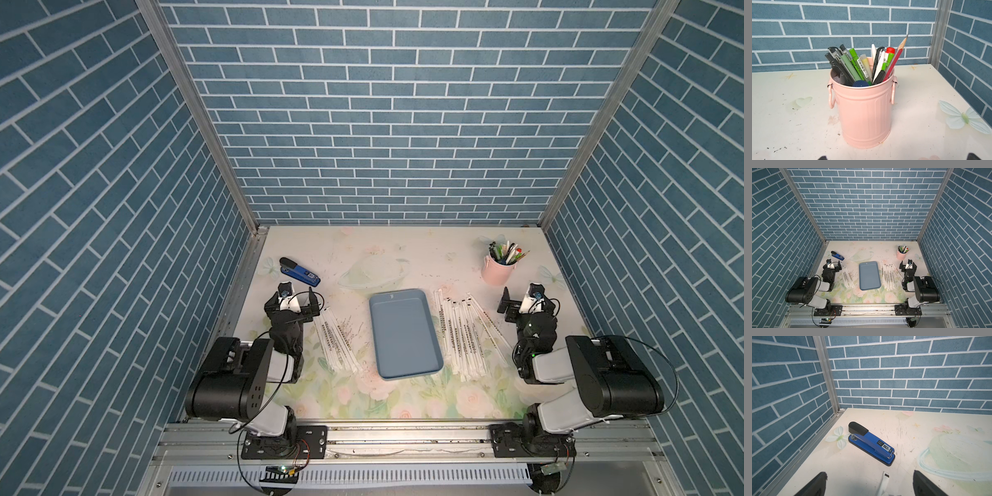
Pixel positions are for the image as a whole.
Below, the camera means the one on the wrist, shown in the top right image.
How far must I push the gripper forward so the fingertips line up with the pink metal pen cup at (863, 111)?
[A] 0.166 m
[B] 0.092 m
B
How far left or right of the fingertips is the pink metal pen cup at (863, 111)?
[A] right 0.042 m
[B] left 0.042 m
B
